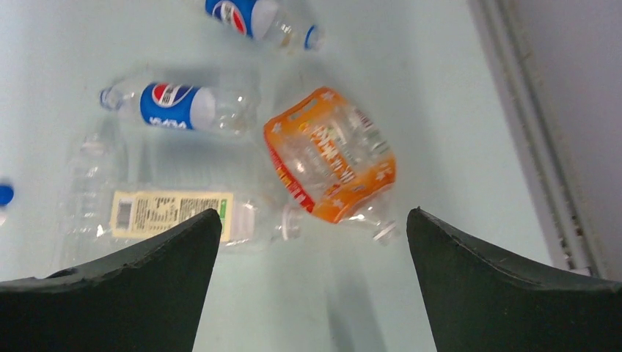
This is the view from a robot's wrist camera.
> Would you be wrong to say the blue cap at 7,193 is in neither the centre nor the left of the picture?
yes
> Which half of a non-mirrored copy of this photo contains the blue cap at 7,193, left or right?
left
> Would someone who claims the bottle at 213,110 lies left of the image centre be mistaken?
no
